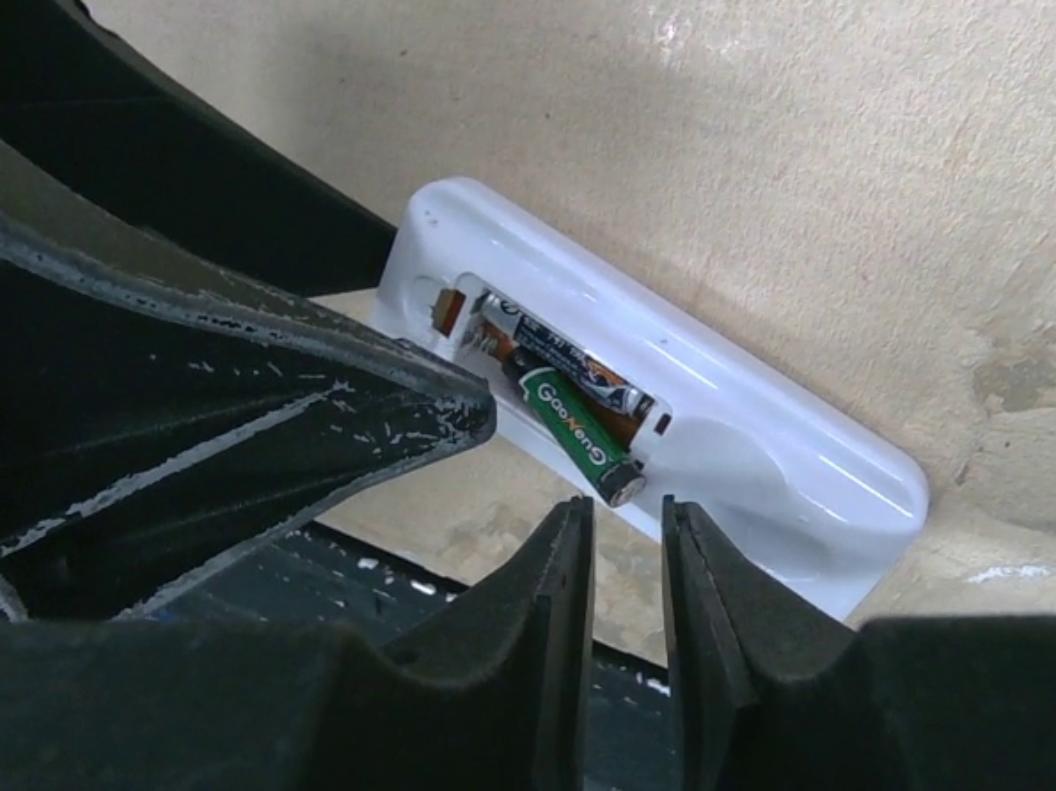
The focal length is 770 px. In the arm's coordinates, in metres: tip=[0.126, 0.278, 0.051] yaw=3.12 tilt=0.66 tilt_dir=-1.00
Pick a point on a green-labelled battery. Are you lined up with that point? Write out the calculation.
Green-labelled battery: at (595, 453)
Going straight down, the gripper lands at: (665, 475)
Gap right in the image ≈ -0.012 m
Gap up in the image ≈ 0.006 m
Image right, in the arm's axes = (cos(yaw), sin(yaw)) = (cos(3.12), sin(3.12)) = (-1.000, 0.022)
Image up, in the arm's axes = (-sin(yaw), cos(yaw)) = (-0.022, -1.000)
Move = gap right × image right + gap up × image up = -0.012 × (-1.000, 0.022) + 0.006 × (-0.022, -1.000) = (0.012, -0.006) m
Goal = tip + move = (0.126, 0.278) + (0.012, -0.006) = (0.138, 0.272) m
Distance to move = √(0.012² + (-0.006)²) = 0.013 m
Lined up (within 0.02 m)? 0.013 < 0.02, so yes
